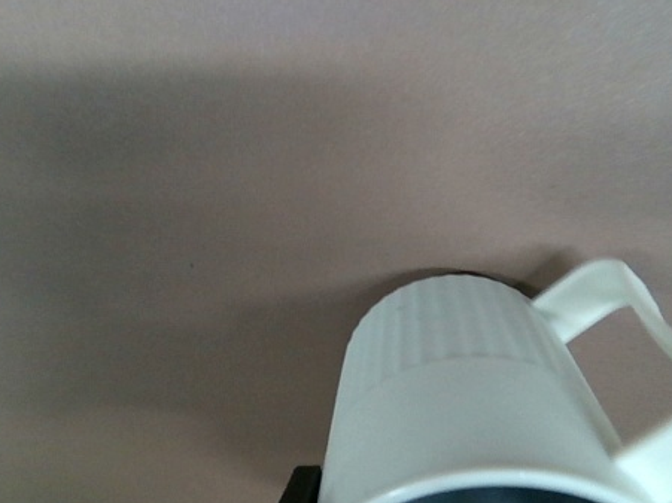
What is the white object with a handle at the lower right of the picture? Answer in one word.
Cup
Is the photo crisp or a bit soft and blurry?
The photo is a bit soft and blurry.
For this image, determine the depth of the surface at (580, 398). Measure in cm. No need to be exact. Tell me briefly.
Close to 13 cm.
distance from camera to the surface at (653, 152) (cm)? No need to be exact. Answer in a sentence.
It's about 17 cm away.
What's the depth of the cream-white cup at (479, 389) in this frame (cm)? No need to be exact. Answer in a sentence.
Its depth is about 12 cm.
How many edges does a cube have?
Twelve edges
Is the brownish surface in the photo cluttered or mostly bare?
The surface is mostly bare.
